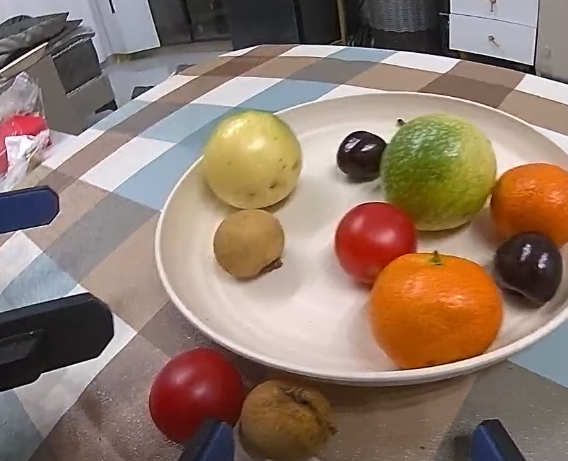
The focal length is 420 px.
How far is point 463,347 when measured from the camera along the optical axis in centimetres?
10.5

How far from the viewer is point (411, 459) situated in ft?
0.359

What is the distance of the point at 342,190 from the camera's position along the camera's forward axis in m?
0.215

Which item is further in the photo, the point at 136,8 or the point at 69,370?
the point at 136,8

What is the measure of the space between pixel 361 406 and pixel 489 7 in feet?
5.340

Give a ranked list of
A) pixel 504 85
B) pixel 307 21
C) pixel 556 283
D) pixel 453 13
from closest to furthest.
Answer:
pixel 556 283, pixel 504 85, pixel 453 13, pixel 307 21

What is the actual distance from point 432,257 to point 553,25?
154.3cm

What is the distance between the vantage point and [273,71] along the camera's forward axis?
0.414 m

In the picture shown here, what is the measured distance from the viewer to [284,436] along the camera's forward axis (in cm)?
10.6

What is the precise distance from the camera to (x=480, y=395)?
120mm

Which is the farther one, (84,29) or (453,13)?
(84,29)

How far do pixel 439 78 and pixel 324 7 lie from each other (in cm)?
182.7

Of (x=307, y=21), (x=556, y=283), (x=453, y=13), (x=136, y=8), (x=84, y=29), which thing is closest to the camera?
(x=556, y=283)

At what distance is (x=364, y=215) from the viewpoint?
0.152 m

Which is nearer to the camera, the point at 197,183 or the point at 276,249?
the point at 276,249

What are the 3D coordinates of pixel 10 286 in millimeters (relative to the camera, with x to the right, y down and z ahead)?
(-181, 25, 234)

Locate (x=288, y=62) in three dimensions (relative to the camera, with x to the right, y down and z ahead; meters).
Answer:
(-0.001, -0.180, 0.427)

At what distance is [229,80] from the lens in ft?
1.374

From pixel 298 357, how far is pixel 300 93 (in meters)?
0.263

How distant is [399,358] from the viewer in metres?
0.116

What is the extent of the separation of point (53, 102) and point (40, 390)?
1.270 metres

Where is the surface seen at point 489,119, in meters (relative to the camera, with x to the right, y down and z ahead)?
(0.112, -0.068, 0.214)

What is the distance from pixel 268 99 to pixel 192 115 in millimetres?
68
